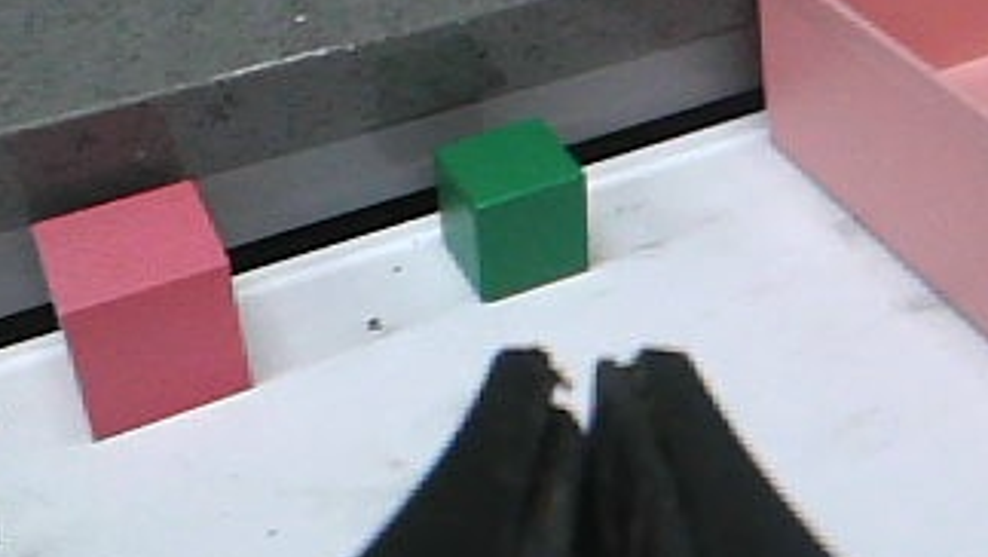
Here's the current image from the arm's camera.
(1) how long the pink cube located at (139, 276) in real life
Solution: Roughly 0.081 m.
